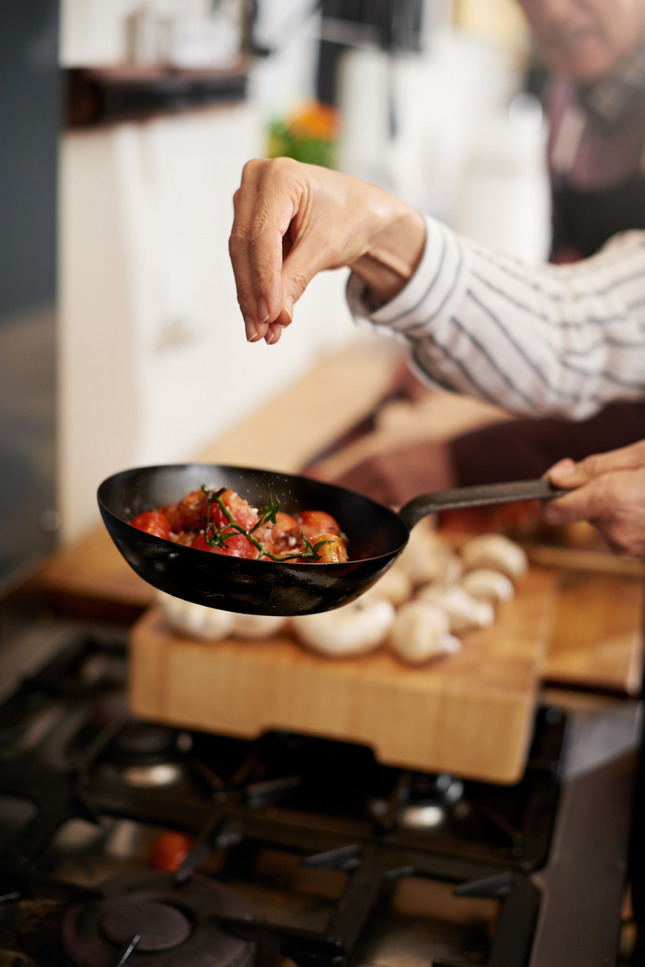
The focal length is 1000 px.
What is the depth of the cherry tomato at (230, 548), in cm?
58.3
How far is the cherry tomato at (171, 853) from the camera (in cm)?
74.5
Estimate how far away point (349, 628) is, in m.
0.873
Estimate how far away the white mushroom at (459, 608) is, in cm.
94.4
